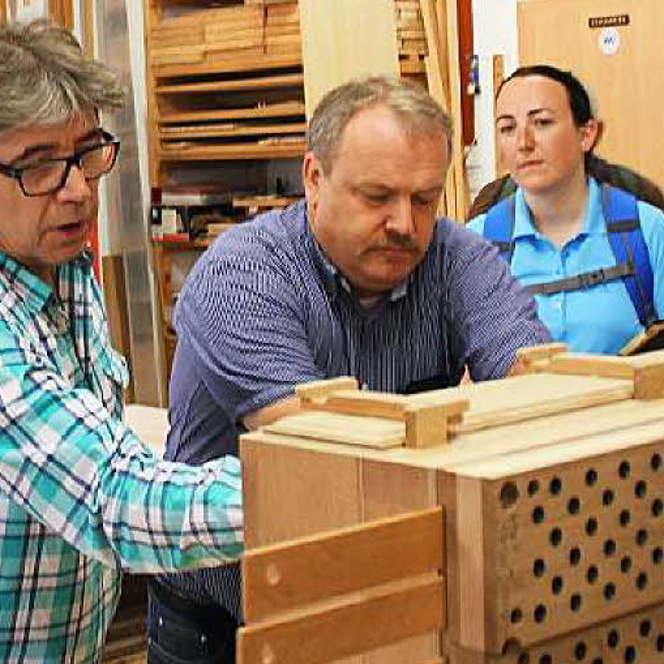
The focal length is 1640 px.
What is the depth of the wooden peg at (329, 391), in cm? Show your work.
Edge pixels: (296, 397), (359, 387)
True size ~ 5.4 cm
Apparent size = sqrt((359 - 296)**2 + (397 - 387)**2) = 64 px
Depth = focal length * true size / apparent size = 1640 * 5.4 / 64 = 138.4 cm
